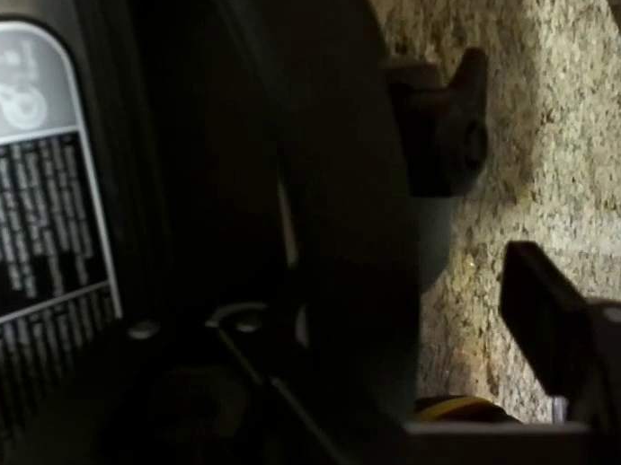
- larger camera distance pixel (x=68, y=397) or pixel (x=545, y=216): pixel (x=545, y=216)
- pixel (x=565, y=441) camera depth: 10 centimeters
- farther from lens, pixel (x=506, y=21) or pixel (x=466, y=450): pixel (x=506, y=21)
